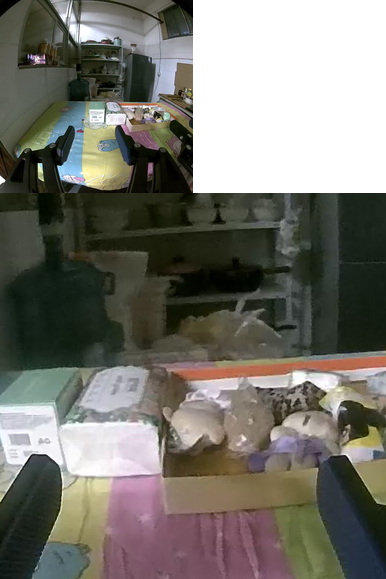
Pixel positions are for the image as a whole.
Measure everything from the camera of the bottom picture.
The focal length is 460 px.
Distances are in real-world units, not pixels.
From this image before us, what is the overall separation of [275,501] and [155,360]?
911 millimetres

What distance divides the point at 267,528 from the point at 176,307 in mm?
1922

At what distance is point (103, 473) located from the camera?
39.0 centimetres

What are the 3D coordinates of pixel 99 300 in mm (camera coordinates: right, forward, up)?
(-254, 1198, 229)

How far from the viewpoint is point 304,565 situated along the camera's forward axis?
0.910 feet

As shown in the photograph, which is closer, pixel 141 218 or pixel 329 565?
pixel 329 565

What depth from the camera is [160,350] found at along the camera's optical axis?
1.498 metres

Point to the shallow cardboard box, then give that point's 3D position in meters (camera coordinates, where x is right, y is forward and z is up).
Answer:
(277, 491), at (0.062, 0.329, -0.079)

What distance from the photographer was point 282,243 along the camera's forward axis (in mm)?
2036

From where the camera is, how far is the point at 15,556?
8.9 centimetres

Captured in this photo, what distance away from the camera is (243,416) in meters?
0.388

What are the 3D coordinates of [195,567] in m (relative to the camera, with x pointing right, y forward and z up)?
(0.001, 0.284, -0.120)

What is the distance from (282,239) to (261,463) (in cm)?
185.8

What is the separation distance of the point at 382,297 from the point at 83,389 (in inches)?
76.10

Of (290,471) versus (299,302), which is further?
(299,302)

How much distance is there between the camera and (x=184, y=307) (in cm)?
219.9

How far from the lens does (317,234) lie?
2.192m

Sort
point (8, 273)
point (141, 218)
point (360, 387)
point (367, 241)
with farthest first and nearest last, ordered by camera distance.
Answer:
point (141, 218)
point (367, 241)
point (8, 273)
point (360, 387)
